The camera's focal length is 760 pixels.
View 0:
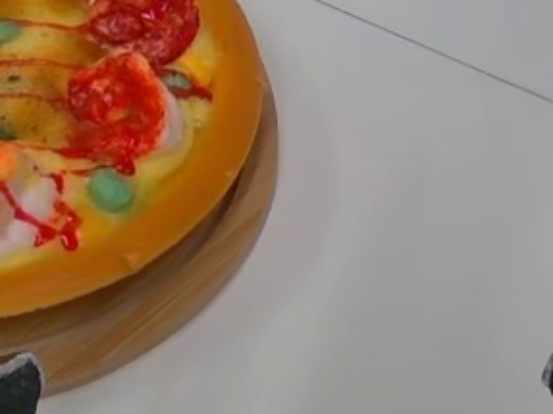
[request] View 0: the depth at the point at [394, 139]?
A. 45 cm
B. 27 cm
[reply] B
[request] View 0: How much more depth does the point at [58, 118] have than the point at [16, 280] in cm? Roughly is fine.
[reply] 3 cm.
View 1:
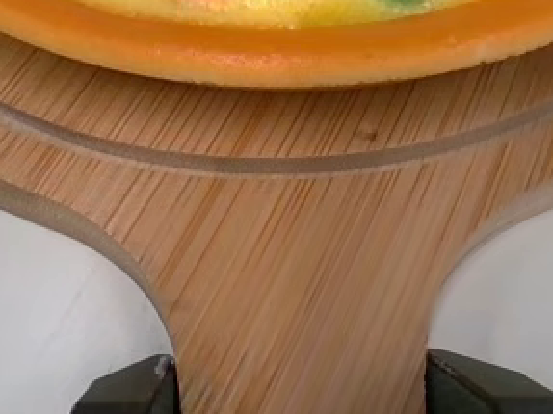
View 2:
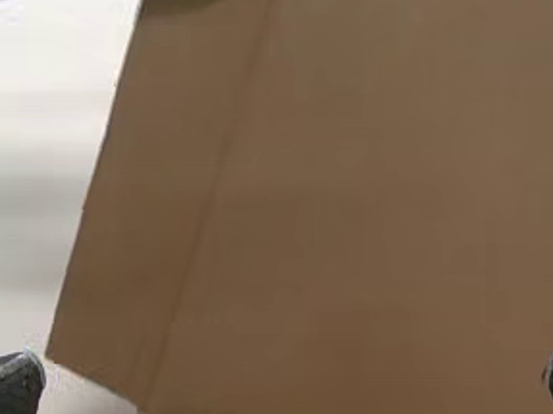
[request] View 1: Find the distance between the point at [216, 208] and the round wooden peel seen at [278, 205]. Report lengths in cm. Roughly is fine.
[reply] 1 cm.
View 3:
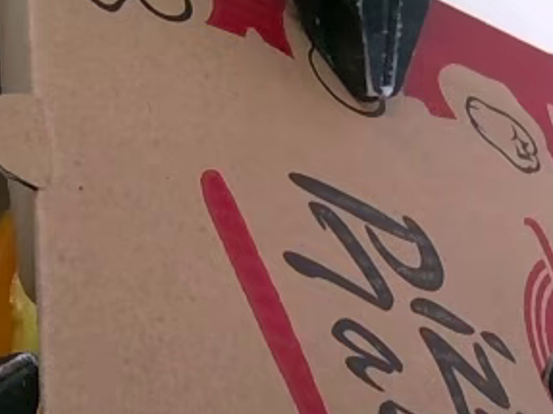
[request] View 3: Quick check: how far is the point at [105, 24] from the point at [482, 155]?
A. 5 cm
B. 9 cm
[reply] B
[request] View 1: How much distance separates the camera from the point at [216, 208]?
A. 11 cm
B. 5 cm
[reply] A
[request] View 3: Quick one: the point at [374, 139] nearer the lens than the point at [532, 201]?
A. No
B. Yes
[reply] B
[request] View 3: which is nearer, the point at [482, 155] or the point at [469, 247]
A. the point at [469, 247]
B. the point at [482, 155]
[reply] A
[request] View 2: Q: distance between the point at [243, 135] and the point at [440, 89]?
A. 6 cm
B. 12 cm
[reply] A
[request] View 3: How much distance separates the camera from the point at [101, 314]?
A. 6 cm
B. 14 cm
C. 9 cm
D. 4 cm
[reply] C
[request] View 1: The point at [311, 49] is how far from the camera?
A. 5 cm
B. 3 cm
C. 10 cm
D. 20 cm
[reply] C
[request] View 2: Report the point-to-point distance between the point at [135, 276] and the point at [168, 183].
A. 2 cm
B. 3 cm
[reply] B
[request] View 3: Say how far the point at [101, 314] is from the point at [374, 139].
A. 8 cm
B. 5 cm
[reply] A
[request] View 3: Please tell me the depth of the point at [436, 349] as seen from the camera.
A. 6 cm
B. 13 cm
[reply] B
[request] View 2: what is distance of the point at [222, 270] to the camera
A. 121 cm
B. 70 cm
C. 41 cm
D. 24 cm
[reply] D
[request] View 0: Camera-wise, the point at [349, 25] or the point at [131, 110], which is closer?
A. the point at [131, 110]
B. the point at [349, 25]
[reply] A
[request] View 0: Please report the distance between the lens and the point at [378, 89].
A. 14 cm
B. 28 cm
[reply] B
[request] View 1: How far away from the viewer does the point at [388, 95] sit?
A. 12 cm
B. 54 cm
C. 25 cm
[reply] A
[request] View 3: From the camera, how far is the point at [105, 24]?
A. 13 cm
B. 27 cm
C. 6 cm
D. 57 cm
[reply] A
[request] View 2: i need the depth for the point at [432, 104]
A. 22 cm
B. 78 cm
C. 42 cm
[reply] A
